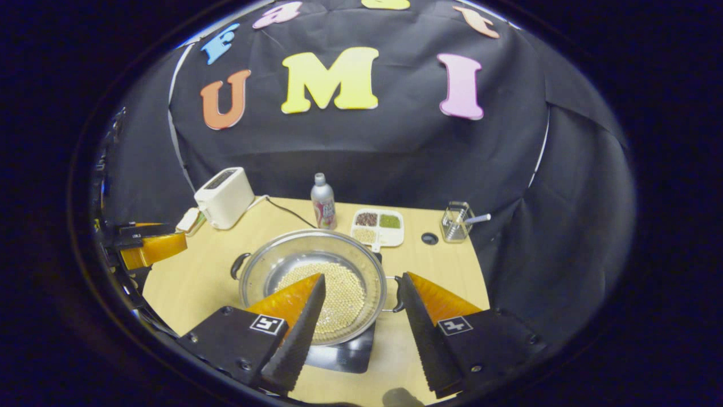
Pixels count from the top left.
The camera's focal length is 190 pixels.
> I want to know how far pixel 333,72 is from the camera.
I'd estimate 46.5 cm.
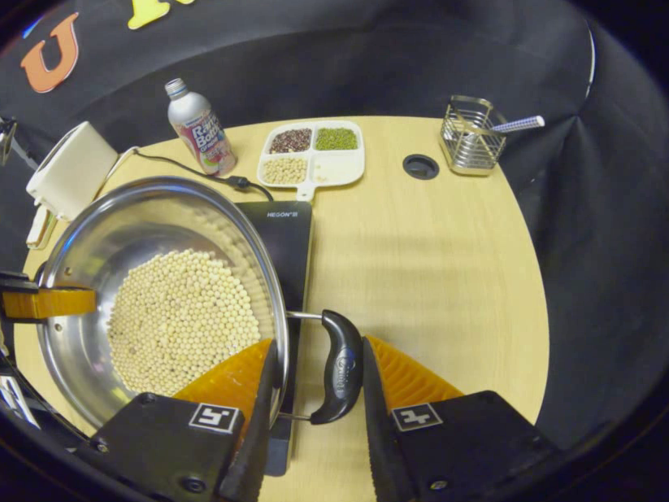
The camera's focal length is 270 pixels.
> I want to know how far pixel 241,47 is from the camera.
I'd estimate 33.8 cm.
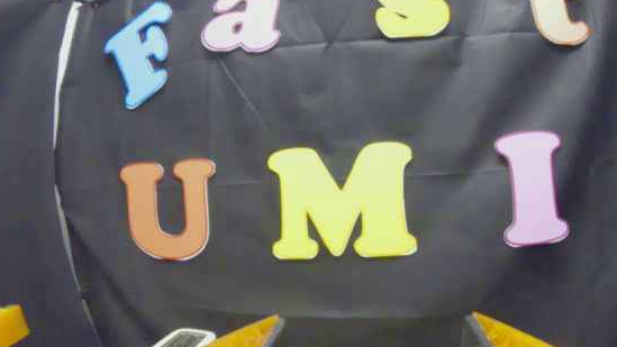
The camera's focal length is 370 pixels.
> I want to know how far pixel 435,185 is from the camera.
I'd estimate 79.4 cm.
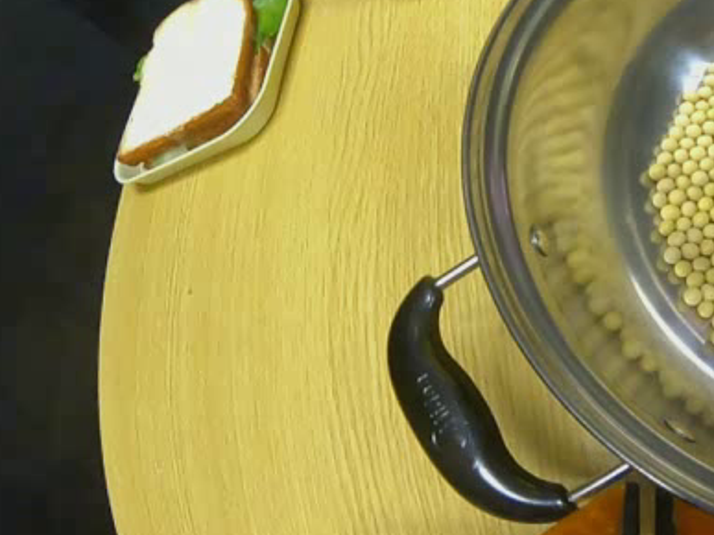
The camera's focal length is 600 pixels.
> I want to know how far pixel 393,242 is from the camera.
I'd estimate 26.7 cm.
